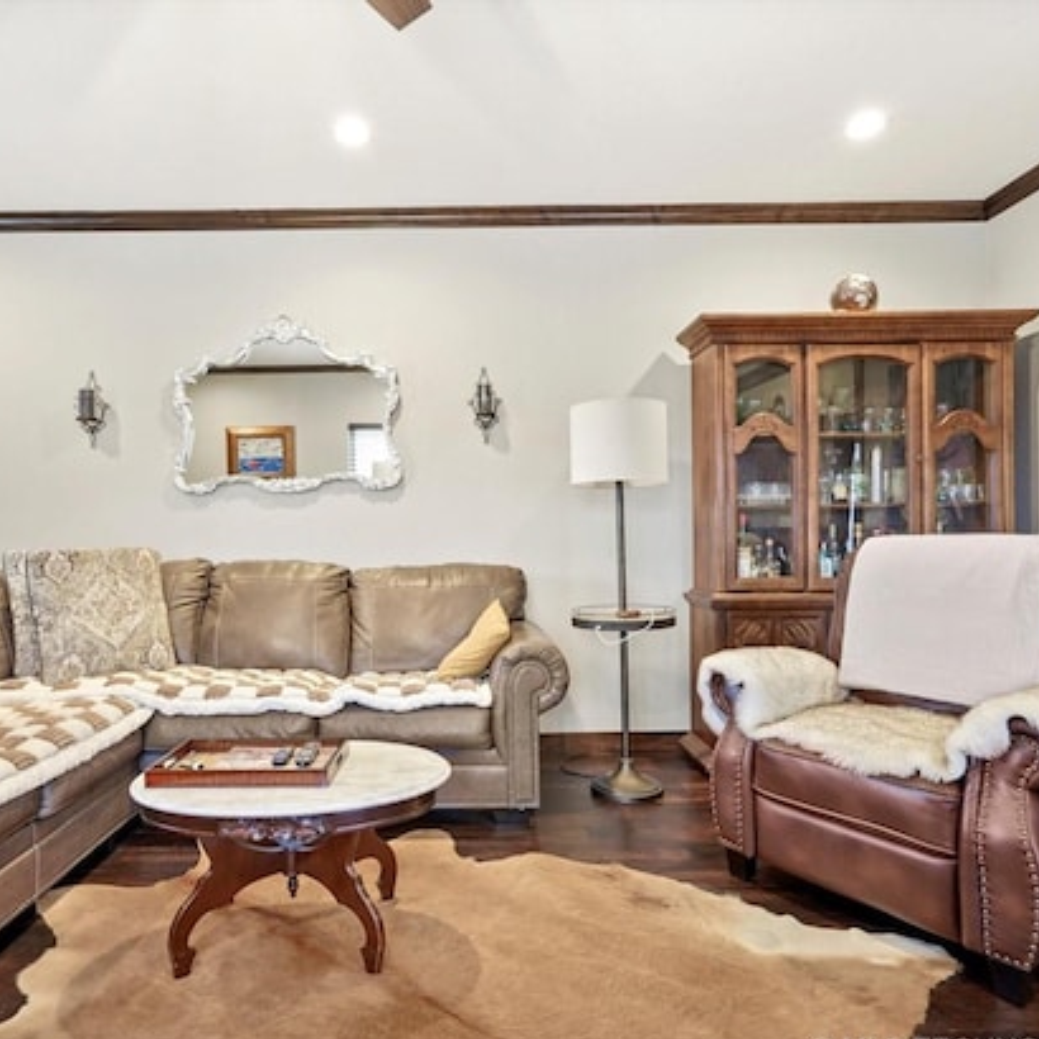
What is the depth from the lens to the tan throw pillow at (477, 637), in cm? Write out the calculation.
Opposite edges: (504, 605), (441, 679)
True size parallel to the image plane ~ 37.5 cm
Size in pixels = sqrt((504 - 441)**2 + (679 - 605)**2) = 97 px
Focal length ~ 760 px
Depth = focal length * true size / size in pixels = 760 * 37.5 / 97 = 293.8 cm
